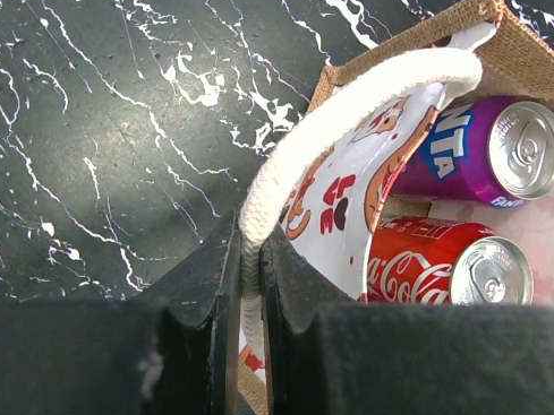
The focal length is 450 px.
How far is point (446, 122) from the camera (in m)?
0.260
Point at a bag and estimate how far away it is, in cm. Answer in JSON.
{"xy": [331, 171], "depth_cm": 20.4}
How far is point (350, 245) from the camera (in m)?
0.168
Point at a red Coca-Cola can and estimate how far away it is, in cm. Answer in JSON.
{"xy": [425, 260], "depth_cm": 23.4}
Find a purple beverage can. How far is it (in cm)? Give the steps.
Pixel: (493, 150)
Endpoints: (475, 200), (488, 98)
Apparent size = √((488 - 475)² + (200 - 98)²) = 103 px
Physical size ≈ 5.7 cm
Distance from the camera = focal length × physical size / apparent size = 450 × 5.7 / 103 = 24.9 cm
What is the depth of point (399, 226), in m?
0.273
